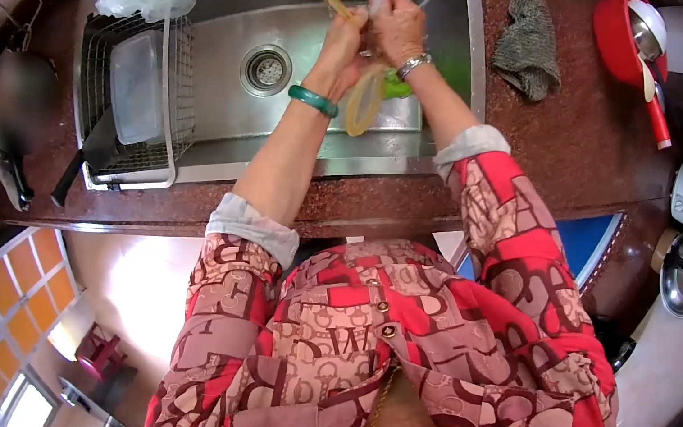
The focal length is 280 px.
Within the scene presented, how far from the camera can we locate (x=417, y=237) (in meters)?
0.546

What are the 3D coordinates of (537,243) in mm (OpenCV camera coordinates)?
(164, 28, 190)

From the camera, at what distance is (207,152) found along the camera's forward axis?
25.64 inches

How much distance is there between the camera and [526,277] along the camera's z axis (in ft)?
0.596

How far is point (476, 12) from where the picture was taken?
0.931ft

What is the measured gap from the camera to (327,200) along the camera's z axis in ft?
1.290

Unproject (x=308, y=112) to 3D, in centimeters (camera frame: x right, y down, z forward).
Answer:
(-3.4, -10.7, 27.8)

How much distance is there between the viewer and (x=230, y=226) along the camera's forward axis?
0.766ft

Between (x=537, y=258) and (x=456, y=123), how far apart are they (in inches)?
6.78

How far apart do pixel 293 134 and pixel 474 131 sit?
7.15 inches

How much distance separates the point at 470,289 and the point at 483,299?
0.018m

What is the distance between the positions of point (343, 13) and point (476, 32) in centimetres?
19.1

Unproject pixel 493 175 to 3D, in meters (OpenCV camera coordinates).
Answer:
(0.144, -0.034, 0.233)

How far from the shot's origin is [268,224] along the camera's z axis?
249 mm

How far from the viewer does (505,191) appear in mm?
225

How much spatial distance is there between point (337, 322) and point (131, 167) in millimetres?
438

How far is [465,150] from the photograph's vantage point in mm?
249
